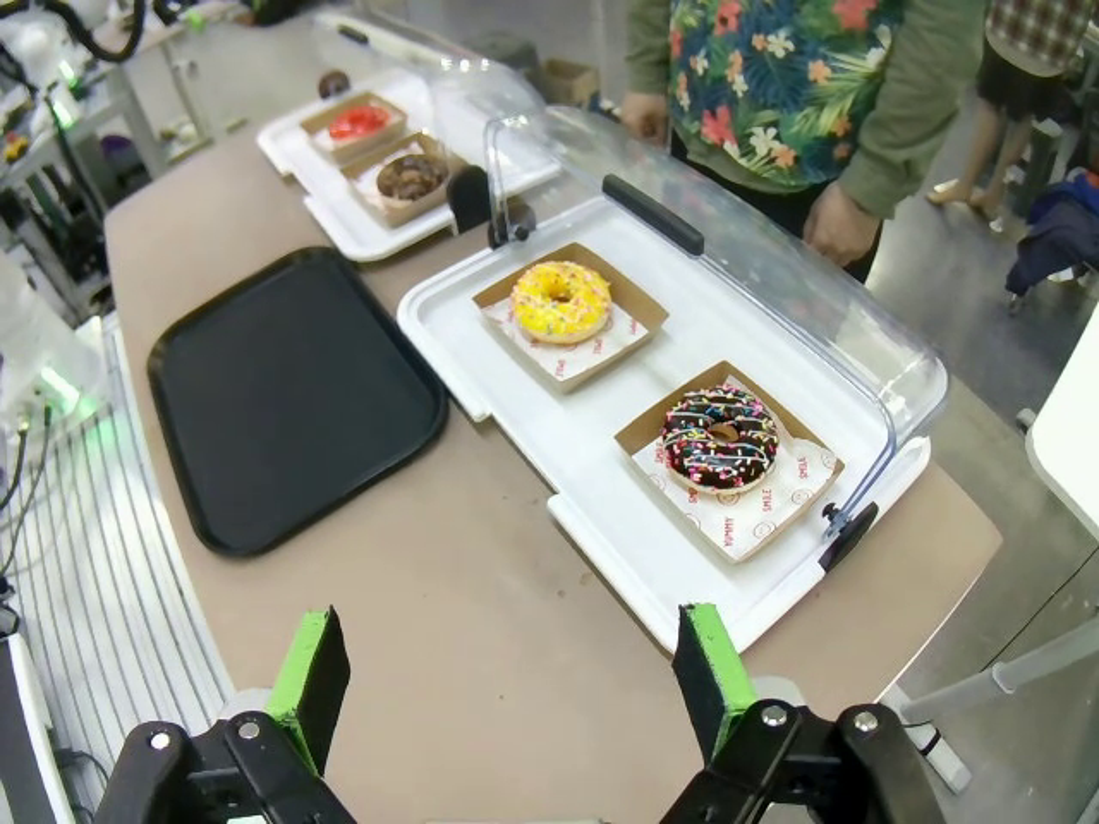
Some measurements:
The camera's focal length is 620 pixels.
- Before the grasp: does the crumb-topped chocolate donut seen at (730, 462) fit within a 0.046 m grip aperture?
- nope
- What's the distance between the black tray seen at (296, 395) and the crumb-topped chocolate donut seen at (730, 462), in metres? No need to be exact.
- around 0.41 m
